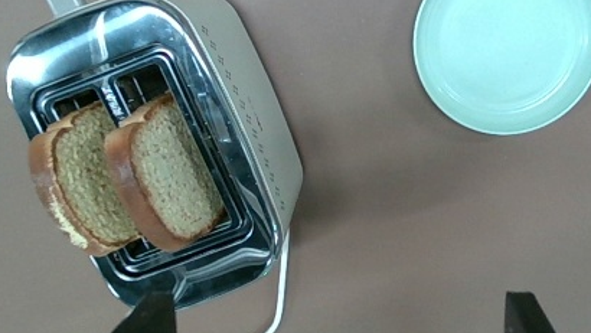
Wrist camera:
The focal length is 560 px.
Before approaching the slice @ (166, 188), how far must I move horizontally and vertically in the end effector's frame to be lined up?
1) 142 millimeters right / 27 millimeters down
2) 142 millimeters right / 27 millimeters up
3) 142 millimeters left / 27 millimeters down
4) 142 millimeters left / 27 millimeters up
3
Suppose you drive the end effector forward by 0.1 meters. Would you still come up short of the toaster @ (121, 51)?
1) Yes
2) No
1
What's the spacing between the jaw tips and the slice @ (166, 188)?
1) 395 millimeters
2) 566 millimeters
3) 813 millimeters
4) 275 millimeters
4
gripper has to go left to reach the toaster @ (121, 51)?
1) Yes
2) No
1
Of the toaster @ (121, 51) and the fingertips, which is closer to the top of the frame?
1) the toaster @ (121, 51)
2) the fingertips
1
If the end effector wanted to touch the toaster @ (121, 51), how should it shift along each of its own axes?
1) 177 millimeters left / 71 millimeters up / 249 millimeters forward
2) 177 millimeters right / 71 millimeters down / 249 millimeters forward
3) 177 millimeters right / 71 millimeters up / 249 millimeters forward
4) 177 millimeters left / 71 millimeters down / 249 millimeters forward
1
